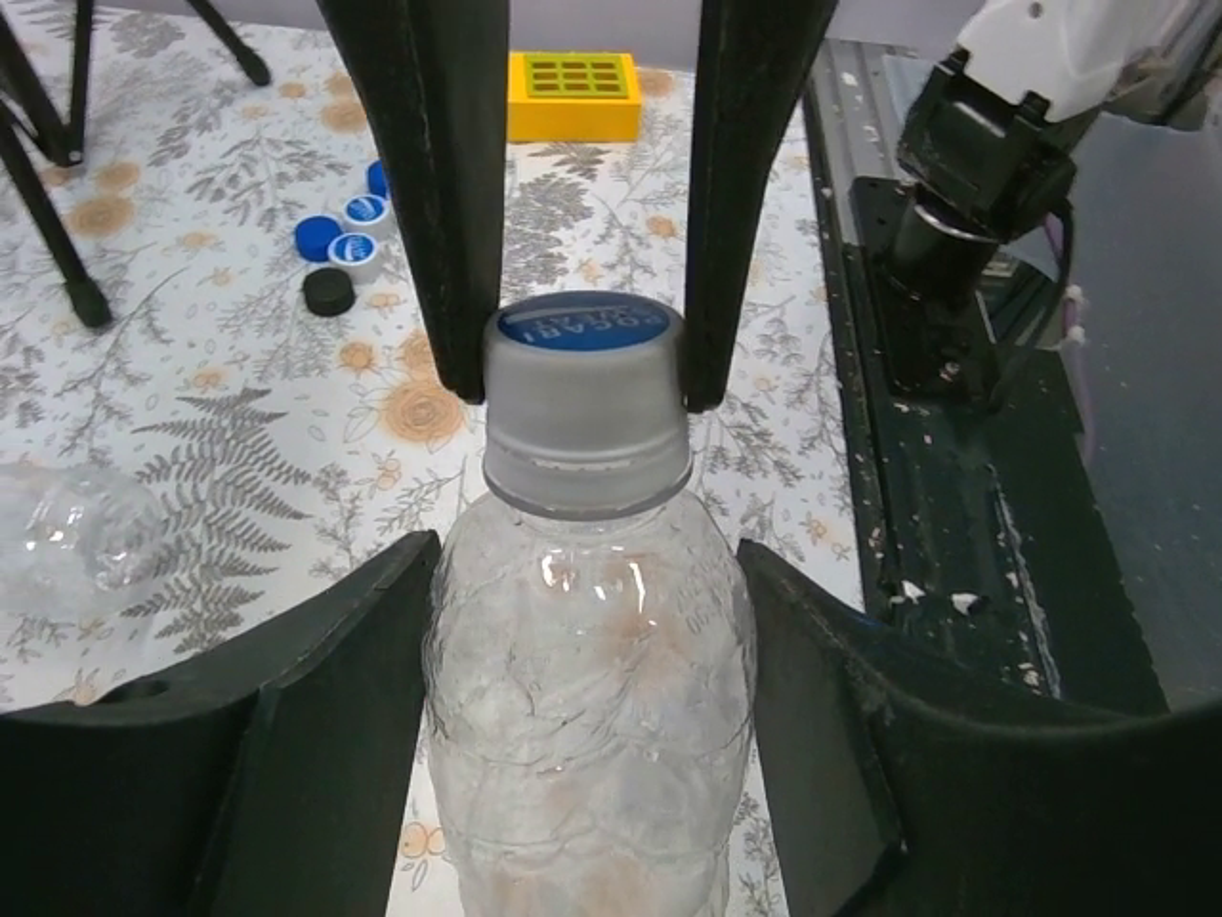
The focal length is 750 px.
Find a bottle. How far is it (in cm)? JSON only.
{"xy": [592, 640], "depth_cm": 11.0}
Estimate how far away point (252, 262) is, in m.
0.46
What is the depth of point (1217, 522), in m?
0.41
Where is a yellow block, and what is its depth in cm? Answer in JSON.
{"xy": [575, 96], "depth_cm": 52.9}
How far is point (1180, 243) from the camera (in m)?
0.55
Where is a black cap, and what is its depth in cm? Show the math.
Location: (329, 291)
Endpoints: (302, 292), (354, 292)
Size in the image = 354 − 302 = 52 px
Actual size ≈ 3.0 cm
Depth = focal length × actual size ÷ size in the image = 750 × 3.0 ÷ 52 = 43.3 cm
